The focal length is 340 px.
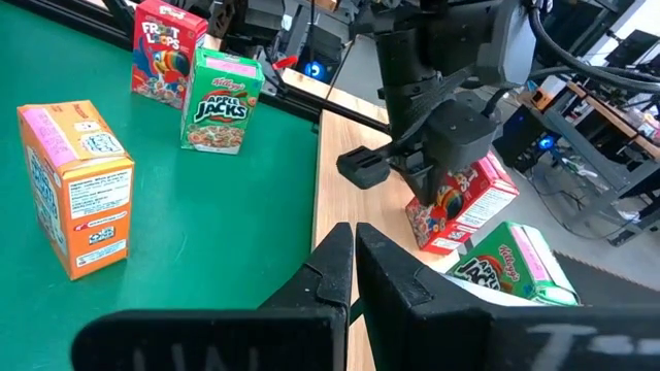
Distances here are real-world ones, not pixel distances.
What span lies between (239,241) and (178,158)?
0.137m

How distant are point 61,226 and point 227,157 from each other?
0.232 meters

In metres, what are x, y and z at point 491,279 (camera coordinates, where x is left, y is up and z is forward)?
(-0.140, -0.081, 0.285)

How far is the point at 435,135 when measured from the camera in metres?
0.301

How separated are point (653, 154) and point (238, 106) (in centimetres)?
297.2

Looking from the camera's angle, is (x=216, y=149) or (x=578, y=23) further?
(x=578, y=23)

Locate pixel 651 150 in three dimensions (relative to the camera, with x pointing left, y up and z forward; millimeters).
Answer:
(-2216, 226, 2282)

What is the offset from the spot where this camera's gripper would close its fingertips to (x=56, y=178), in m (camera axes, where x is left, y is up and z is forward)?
(0.175, 0.022, 0.094)

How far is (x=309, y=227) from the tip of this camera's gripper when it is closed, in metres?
0.314

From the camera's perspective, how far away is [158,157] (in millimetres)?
399

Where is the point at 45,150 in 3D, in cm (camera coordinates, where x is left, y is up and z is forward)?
(17.2, 2.0, 20.4)

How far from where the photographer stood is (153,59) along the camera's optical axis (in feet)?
1.413

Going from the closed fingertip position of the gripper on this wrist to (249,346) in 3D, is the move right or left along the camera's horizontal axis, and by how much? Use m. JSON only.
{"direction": "left", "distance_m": 0.019}

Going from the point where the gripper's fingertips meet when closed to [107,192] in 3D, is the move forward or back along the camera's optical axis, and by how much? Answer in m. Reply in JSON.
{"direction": "forward", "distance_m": 0.117}

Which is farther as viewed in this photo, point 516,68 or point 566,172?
point 566,172

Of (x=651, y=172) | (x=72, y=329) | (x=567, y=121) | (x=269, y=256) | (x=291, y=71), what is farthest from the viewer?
(x=567, y=121)

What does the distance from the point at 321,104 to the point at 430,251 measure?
0.353 meters

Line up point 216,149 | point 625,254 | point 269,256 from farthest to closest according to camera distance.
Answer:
point 625,254 > point 216,149 > point 269,256

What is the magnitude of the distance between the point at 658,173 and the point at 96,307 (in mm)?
3308

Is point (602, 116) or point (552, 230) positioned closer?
point (552, 230)

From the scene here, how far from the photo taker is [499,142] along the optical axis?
10.656 feet

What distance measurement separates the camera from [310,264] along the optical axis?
0.076m

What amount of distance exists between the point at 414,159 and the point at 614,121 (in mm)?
3132

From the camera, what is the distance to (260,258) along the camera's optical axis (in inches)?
14.06

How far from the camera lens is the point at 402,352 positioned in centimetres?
6.3

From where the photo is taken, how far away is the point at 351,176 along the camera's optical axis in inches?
12.84

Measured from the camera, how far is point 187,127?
402 millimetres
